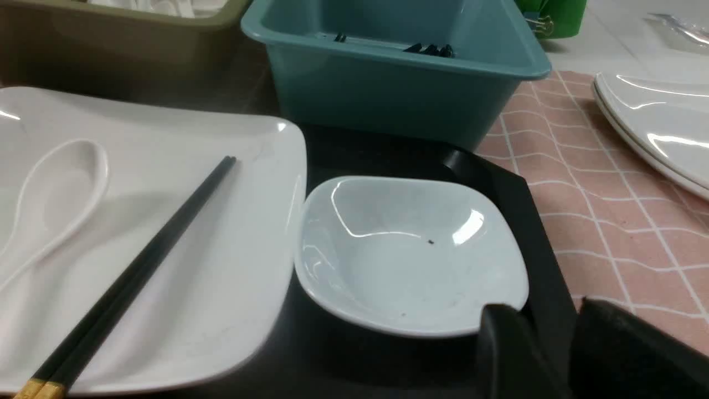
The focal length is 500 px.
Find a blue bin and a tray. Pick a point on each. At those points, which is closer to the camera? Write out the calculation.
Blue bin: pixel (388, 88), depth ≈ 36.4 cm
Tray: pixel (534, 221), depth ≈ 31.8 cm
Compare the depths: 31.8 < 36.4
Answer: tray
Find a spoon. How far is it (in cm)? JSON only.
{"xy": [61, 177], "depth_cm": 34.7}
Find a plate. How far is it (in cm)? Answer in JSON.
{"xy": [232, 266], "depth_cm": 29.4}
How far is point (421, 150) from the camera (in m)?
0.397
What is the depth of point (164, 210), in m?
0.329
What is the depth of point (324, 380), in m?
0.241
